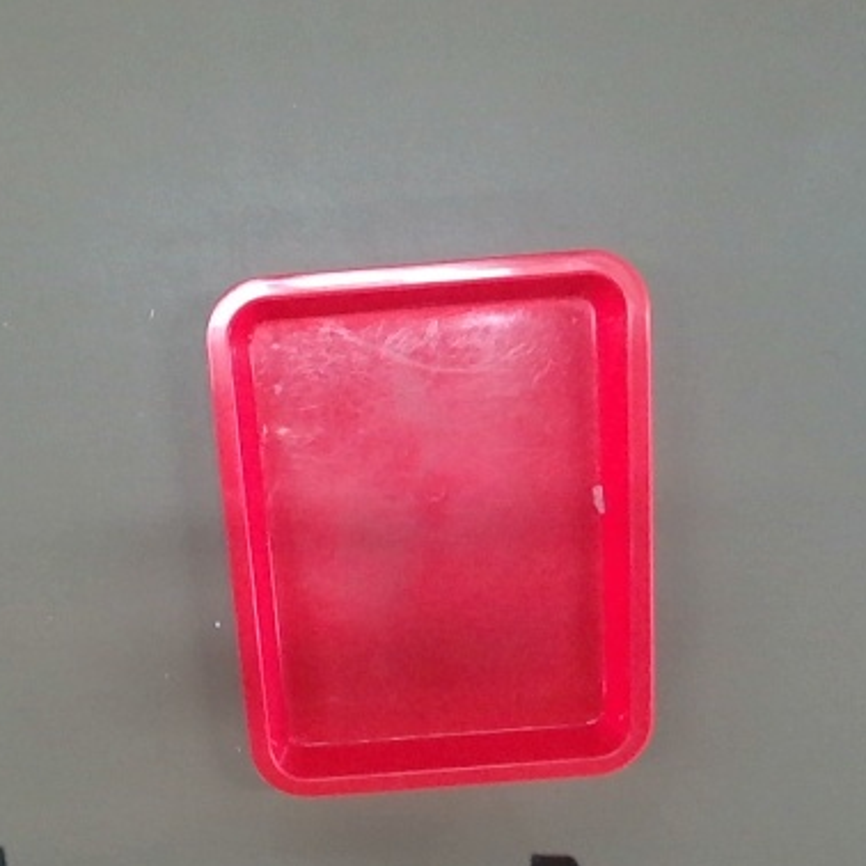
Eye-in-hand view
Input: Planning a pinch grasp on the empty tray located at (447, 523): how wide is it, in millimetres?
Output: About 267 millimetres, judging by the image.
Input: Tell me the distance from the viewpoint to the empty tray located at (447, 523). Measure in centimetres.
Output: Roughly 58.0 centimetres from the viewpoint.
